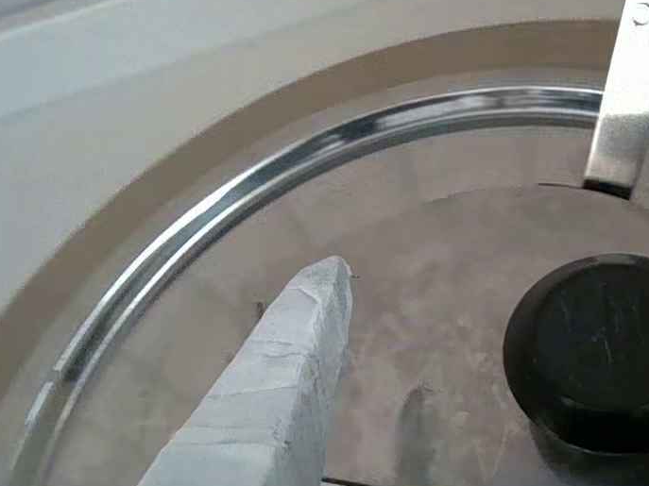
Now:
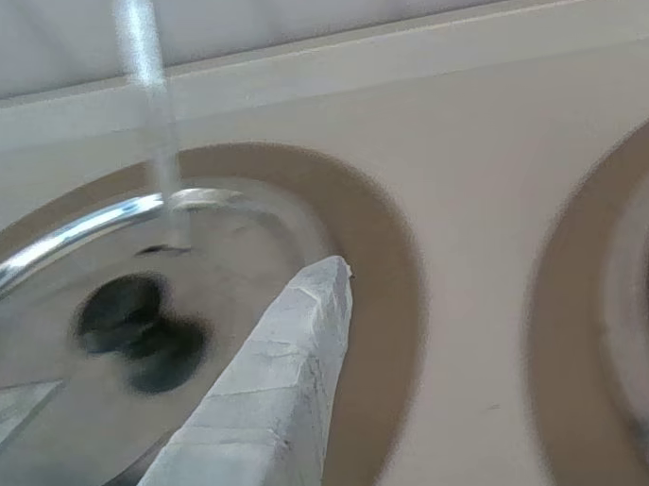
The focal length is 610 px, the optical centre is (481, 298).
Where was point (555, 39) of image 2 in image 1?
out of view
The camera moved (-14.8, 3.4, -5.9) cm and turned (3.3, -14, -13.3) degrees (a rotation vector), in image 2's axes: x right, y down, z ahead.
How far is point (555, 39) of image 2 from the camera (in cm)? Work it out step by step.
Match in image 1: out of view, so can't triangulate
Depth by eye: about 34.5 cm
